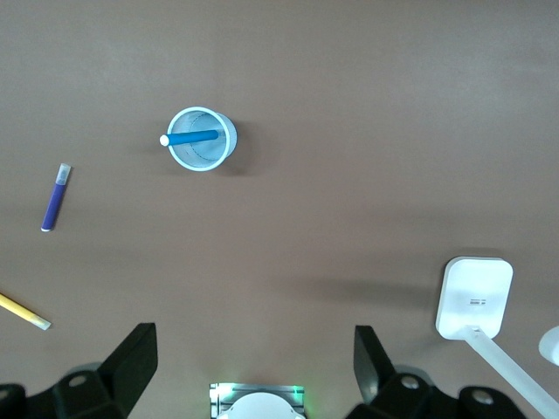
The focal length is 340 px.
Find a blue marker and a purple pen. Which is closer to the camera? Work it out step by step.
Blue marker: at (192, 137), depth ≈ 49.3 cm
Purple pen: at (56, 197), depth ≈ 59.1 cm
Comparison: 49.3 < 59.1
Closer to the camera: blue marker
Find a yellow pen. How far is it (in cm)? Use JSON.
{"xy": [24, 312], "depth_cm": 65.2}
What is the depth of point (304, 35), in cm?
53.3
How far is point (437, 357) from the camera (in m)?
0.685
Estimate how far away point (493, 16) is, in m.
0.525
